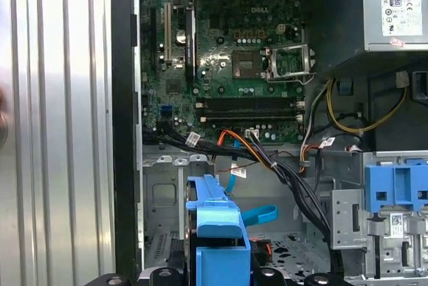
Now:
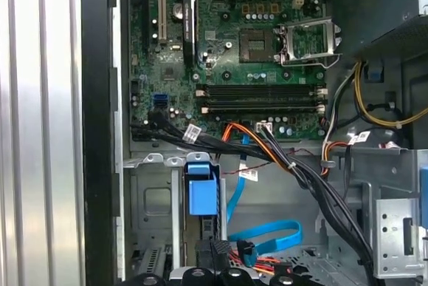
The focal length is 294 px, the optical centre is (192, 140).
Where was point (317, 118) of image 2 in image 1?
[297, 125]
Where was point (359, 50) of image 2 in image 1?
[329, 71]
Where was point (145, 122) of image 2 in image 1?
[154, 129]
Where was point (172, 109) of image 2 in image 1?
[176, 118]
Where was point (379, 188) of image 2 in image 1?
[340, 182]
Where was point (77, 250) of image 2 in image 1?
[95, 236]
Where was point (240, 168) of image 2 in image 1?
[232, 166]
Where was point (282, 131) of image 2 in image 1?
[267, 136]
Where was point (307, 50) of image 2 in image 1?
[288, 69]
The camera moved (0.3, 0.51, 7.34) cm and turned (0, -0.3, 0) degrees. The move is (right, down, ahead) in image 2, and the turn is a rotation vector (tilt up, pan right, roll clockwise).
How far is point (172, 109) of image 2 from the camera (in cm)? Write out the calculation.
Match in image 1: (176, 118)
Lens distortion: small
Corrected for the turn = (176, 118) rotated by (0, 0.3, 0) degrees = (178, 118)
Parallax in y = 118 − 109 = 9 px, too small to triangulate
Depth ≈ 35.3 cm
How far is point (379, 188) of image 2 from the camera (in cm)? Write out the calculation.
Match in image 1: (340, 182)
Lens distortion: small
Corrected for the turn = (340, 182) rotated by (0, 0.3, 0) degrees = (342, 182)
Parallax in x = 342 − 379 = -37 px
Pixels from centre = 342 − 192 = 150 px
Depth = (focal length × move right − pixels from centre × move ahead) ÷ parallax = (294 × 0.3 − 150 × 7.34) ÷ (-37) = (88.2 − 1101) ÷ (-37) = -1012.8 ÷ (-37) = 27.4 cm
